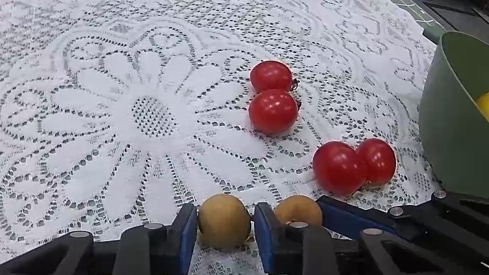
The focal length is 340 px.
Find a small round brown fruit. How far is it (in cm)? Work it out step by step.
Pixel: (223, 220)
Edge pixels: (224, 194), (224, 248)
Span in the image = 248 - 194 = 54 px
Physical span ≈ 2.6 cm
Distance from the camera = focal length × physical span / span in the image = 340 × 2.6 / 54 = 16.4 cm
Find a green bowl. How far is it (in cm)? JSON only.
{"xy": [471, 158], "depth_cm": 18.1}
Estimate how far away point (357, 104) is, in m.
0.277
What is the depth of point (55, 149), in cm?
18.9
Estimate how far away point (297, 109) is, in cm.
22.8
